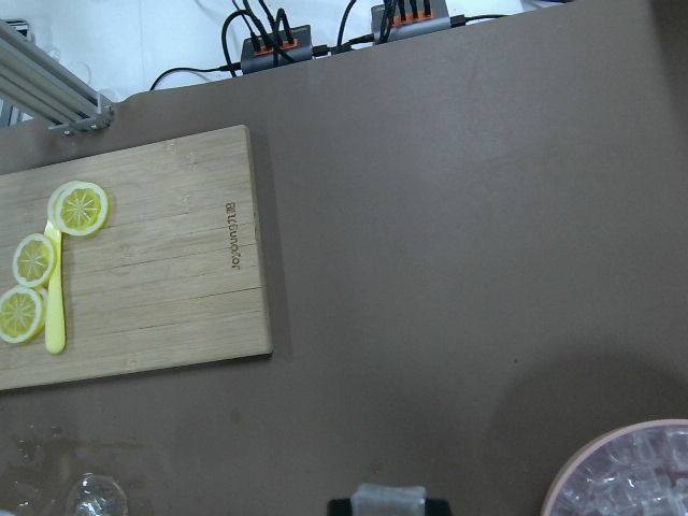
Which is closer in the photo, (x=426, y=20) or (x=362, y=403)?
(x=362, y=403)

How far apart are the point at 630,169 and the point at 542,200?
0.085 m

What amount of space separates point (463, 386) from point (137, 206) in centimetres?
37.9

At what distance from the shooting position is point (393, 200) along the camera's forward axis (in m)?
0.499

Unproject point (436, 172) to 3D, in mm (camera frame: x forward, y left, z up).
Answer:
(496, -92, 84)

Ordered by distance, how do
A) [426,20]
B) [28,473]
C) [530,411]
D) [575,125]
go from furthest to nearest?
[426,20] → [28,473] → [575,125] → [530,411]

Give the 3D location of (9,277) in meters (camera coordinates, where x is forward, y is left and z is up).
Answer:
(0.539, 0.365, -0.023)

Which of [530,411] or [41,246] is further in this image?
[41,246]

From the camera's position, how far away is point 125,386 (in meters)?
0.513

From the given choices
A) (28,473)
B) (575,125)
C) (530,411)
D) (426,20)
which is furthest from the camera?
(426,20)

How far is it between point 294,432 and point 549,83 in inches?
16.69

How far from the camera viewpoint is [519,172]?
48.2 centimetres

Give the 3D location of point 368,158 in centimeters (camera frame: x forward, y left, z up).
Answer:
(51.2, -2.4, 10.1)

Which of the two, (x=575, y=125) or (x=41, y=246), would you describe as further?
(x=41, y=246)

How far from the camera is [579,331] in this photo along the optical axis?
1.470 feet

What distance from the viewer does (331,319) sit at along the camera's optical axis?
0.489 meters

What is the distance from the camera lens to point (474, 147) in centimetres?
49.4

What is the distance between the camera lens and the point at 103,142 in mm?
562

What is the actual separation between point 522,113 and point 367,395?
12.39 inches

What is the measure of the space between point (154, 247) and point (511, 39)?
42.5cm

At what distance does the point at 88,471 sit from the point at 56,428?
0.191ft

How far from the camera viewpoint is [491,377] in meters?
0.454

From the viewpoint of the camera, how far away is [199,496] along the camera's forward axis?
1.574ft
